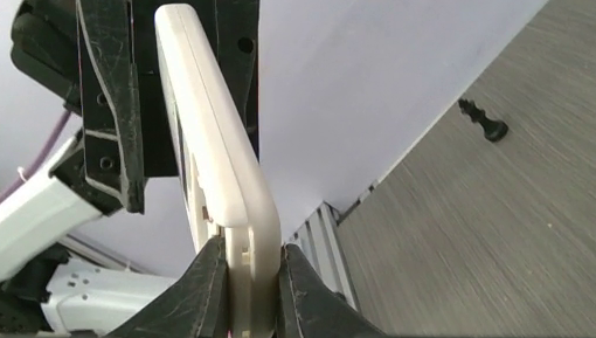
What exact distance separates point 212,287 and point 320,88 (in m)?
0.658

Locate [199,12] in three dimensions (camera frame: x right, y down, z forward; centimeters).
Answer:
(-4.6, -7.3, 23.6)

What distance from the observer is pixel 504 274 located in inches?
17.95

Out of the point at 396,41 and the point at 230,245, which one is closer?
the point at 230,245

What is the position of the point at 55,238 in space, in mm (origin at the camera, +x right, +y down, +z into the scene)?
(-213, 60, 427)

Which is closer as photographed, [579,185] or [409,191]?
[579,185]

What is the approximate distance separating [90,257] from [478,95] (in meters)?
0.627

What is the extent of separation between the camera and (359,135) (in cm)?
77.8

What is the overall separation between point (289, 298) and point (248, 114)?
163mm

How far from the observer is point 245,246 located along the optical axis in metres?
0.115

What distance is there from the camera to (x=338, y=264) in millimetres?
682

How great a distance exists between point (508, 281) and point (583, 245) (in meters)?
0.068

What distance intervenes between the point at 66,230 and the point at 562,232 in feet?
1.376

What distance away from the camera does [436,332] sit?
1.573 ft

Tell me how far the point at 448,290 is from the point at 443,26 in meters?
0.387

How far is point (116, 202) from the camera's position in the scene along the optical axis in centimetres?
38.3

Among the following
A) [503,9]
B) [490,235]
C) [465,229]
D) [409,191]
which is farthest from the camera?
[503,9]

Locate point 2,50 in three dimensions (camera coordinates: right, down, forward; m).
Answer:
(-0.382, -0.153, 0.633)

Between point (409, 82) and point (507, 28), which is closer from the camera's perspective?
point (507, 28)

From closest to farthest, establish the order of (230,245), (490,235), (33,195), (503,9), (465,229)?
(230,245)
(33,195)
(490,235)
(465,229)
(503,9)

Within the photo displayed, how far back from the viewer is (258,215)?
115mm

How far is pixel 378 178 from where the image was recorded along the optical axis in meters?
0.803

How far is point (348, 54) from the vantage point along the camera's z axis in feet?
2.373
